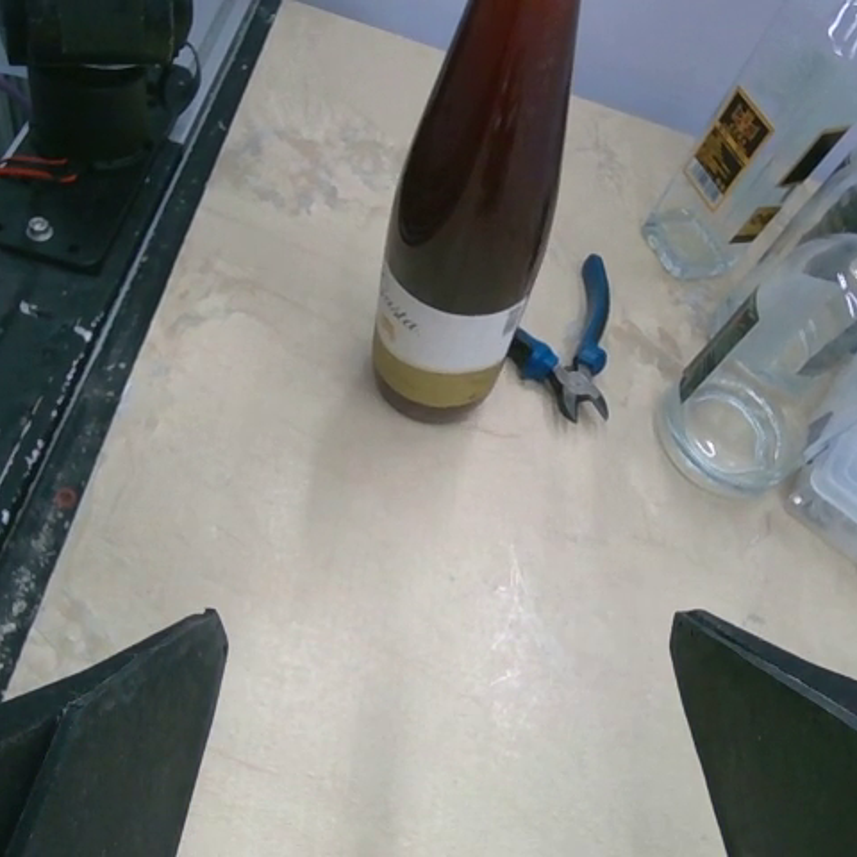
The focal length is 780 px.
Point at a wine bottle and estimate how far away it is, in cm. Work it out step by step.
Location: (475, 200)
Edge pixels: (398, 185), (551, 223)
Span in the image = √((551 - 398)² + (223 - 185)²) = 158 px
True span ≈ 6.8 cm
Depth = focal length · true span / span in the image = 780 · 6.8 / 158 = 33.6 cm
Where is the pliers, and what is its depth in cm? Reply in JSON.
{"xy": [532, 356], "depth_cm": 47.9}
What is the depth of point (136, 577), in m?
0.36
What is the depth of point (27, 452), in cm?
37.0
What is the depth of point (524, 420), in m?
0.48
